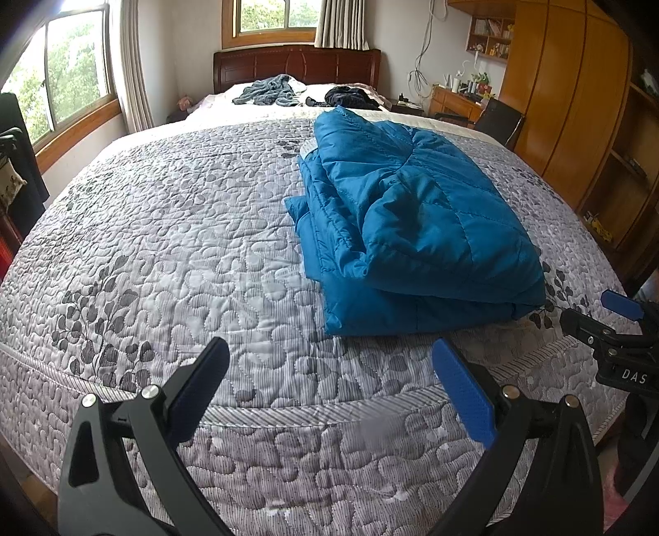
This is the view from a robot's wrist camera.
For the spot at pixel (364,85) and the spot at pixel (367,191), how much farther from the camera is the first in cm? Approximately 197.4 centimetres.
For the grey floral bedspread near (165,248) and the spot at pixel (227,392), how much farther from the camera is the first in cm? Approximately 9.1 centimetres.
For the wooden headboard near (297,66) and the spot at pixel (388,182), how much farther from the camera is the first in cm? Approximately 189.9 centimetres.
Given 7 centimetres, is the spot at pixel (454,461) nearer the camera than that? nope
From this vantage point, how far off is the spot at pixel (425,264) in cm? I'd say 14.1 centimetres.
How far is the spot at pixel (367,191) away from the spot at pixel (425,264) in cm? 6.5 centimetres
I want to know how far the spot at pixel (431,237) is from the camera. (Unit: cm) Depth: 15.0 centimetres.
